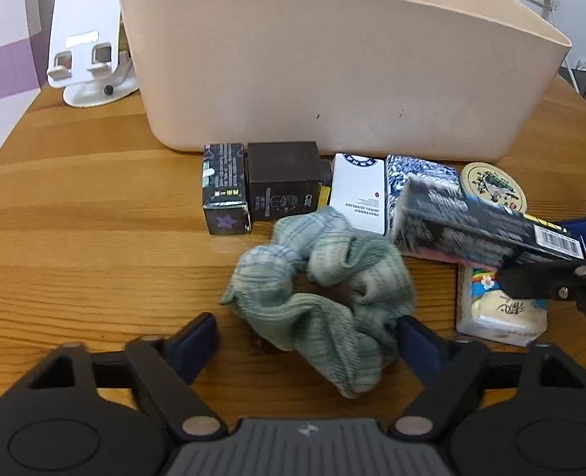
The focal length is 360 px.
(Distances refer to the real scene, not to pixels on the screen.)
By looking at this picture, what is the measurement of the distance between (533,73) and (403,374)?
0.193 metres

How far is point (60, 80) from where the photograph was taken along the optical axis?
0.767 feet

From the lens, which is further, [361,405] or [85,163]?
[85,163]

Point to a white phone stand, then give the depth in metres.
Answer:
[90,43], 0.231 metres

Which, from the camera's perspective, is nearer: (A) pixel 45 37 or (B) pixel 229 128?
(B) pixel 229 128

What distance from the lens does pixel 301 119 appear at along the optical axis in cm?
20.3

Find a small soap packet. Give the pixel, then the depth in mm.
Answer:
[497, 305], 156 mm

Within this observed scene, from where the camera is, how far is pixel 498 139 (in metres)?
0.222

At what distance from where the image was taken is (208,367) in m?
0.153

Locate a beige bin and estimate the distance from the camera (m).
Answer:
(331, 77), 0.178 m

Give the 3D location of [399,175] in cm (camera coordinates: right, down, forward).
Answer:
(6.3, -3.7, 20.6)

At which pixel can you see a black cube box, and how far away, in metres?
(280, 179), 0.183 metres

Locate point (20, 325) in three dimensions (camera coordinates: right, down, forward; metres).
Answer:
(-0.150, 0.048, 0.152)

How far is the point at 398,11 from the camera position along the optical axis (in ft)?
0.464

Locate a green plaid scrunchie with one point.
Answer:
[322, 286]

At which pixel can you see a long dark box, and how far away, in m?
(482, 227), 0.152 m

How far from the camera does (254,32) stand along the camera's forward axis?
154 millimetres

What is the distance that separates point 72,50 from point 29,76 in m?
0.344

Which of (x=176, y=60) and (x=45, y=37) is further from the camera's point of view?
(x=45, y=37)

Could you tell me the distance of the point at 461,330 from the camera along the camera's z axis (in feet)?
0.546

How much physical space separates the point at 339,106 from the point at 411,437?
0.581 feet

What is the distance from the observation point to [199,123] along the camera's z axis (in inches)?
8.10

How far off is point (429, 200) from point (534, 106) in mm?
134
